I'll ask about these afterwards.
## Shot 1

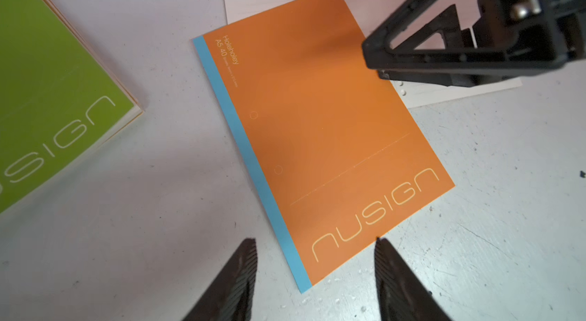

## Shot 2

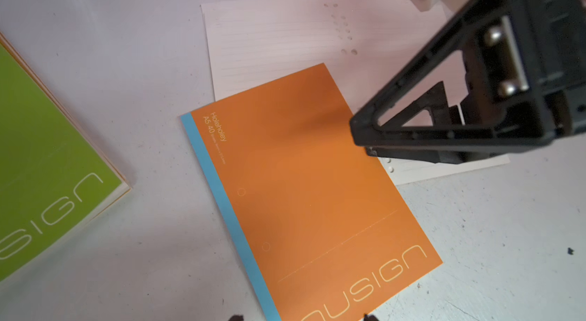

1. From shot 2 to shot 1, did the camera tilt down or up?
down
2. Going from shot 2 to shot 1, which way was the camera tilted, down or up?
down
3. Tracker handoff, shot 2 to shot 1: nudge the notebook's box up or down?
up
